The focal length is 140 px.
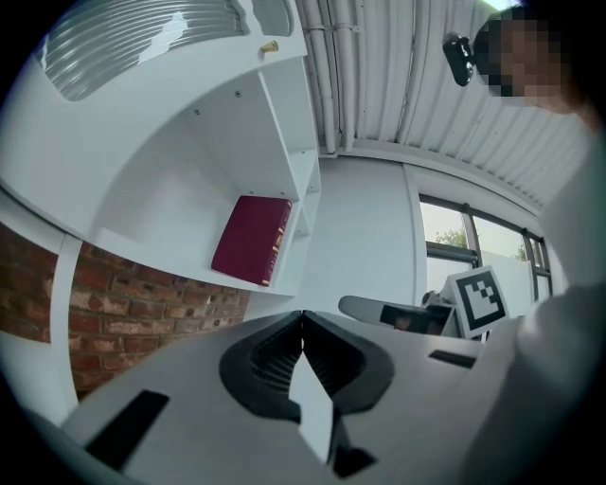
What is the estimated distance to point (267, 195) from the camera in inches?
19.78

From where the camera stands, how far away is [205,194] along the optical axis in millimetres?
370

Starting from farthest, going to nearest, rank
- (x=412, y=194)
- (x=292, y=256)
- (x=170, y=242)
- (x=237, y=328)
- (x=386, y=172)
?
(x=386, y=172)
(x=412, y=194)
(x=292, y=256)
(x=170, y=242)
(x=237, y=328)

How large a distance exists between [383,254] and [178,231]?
44.08 inches

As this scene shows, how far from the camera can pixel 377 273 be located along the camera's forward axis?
90.8 cm

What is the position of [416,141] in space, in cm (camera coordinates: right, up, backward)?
(125.9, 111.4, -114.3)

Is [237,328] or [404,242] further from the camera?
[404,242]

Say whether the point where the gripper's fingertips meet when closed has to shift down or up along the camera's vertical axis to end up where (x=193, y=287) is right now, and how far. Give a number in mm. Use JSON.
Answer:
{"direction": "down", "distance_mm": 110}

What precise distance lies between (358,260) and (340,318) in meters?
0.95

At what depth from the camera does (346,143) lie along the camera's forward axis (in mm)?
1085

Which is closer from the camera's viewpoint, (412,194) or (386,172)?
(412,194)

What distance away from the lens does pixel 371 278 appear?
902 mm

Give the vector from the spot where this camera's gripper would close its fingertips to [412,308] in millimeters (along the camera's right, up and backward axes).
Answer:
(100, -13, -4)

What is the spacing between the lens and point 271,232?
0.34 metres

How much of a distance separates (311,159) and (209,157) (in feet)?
1.33

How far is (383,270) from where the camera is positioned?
909mm

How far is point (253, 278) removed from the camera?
11.76 inches

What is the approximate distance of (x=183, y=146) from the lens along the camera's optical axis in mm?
260

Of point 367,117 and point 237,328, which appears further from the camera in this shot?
point 367,117

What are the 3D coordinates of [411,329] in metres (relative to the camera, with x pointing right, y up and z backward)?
(0.108, -0.087, -0.108)

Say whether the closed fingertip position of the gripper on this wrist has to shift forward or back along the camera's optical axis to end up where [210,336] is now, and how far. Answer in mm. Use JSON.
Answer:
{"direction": "back", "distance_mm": 49}

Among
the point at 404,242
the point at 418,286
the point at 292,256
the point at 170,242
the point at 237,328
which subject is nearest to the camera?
the point at 237,328

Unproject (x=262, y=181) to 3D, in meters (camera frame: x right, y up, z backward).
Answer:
(-0.129, 0.195, -0.432)

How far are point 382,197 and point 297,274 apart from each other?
3.359 ft

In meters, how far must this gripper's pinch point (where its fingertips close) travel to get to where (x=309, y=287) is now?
0.87

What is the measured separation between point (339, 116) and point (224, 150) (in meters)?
1.44

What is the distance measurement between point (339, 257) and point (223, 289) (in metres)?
0.75
